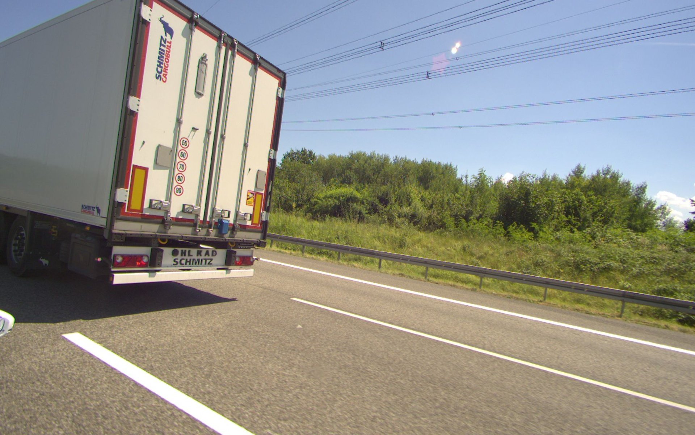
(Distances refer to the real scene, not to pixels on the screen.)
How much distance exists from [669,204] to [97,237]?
53417 millimetres

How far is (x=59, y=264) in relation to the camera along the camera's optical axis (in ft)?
16.2

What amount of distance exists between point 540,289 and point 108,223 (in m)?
13.4

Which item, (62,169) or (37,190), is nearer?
(62,169)

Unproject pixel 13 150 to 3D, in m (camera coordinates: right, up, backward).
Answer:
(-5.62, 1.24, -5.98)

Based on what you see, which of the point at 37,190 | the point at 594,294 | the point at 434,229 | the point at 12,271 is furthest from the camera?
the point at 434,229

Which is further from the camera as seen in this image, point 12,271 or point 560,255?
point 560,255

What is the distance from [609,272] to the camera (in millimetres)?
13801

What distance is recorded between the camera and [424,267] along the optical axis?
1559 cm

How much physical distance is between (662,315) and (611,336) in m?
5.42

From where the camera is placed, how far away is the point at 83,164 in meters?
4.56

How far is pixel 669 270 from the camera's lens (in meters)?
13.4

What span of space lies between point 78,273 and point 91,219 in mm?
1166

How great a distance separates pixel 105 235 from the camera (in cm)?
530

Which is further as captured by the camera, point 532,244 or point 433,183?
point 433,183

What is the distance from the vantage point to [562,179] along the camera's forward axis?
139ft

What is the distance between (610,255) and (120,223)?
1706 centimetres

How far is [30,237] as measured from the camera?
5.73 metres

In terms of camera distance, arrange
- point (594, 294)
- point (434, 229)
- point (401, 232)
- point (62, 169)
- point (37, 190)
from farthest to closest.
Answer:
point (434, 229)
point (401, 232)
point (594, 294)
point (37, 190)
point (62, 169)

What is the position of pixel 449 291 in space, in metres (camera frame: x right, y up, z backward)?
(3.07, -1.88, -10.91)

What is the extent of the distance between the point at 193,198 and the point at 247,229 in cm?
97

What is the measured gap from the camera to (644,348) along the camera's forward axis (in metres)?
6.68

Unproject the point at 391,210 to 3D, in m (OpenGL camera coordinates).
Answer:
(2.76, 1.06, -23.54)
